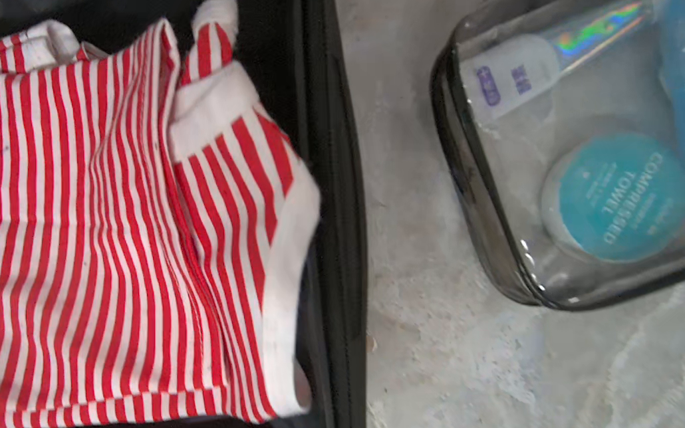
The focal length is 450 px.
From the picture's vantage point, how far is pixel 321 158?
0.164 m

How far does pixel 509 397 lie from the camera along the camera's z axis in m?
0.260

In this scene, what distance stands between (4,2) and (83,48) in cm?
7.6

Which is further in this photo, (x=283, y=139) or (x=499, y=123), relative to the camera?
(x=499, y=123)

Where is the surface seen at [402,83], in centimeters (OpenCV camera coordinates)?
(3.0, -6.6, 27.9)

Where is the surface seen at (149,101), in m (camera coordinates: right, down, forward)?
(-0.072, -0.039, 0.163)

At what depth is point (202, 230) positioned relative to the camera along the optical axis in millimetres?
170

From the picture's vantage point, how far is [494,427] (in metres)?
0.257

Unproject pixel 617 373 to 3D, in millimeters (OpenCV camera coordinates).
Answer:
(145, 83, 267)

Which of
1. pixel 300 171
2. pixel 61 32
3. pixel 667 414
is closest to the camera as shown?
pixel 300 171

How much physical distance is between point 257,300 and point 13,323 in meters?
0.134

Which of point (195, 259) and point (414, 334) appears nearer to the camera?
point (195, 259)

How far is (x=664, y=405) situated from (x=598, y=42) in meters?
0.183

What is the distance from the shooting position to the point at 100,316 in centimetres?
19.3

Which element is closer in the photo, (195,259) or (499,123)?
(195,259)

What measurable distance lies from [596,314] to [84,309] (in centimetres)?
27.0

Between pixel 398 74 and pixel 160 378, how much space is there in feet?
0.662

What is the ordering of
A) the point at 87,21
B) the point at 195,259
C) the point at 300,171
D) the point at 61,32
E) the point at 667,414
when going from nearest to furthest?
the point at 300,171, the point at 195,259, the point at 61,32, the point at 87,21, the point at 667,414

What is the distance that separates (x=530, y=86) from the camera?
0.924 feet

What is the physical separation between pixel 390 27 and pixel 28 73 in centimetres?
19.4

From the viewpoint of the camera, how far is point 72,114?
20.3 cm

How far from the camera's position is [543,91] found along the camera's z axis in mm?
284

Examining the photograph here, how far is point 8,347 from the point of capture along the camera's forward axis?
0.613ft
